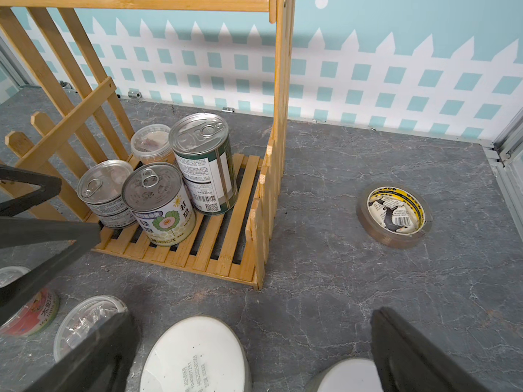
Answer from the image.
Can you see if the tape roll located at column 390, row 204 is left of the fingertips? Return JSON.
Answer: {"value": false}
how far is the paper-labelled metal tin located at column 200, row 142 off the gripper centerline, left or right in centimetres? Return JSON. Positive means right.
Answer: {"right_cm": -6.8}
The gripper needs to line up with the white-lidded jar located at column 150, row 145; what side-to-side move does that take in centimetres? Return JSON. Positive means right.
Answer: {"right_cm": -16.7}
